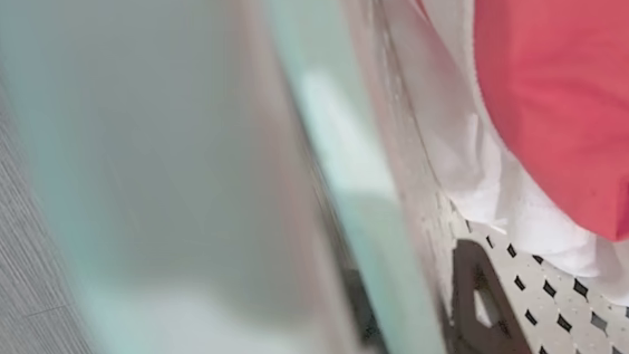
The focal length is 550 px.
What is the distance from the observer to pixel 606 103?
4.92 inches

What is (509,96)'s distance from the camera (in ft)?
0.381

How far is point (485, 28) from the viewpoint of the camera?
10.8 cm

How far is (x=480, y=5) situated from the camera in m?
0.108

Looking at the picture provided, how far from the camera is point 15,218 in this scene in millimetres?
423
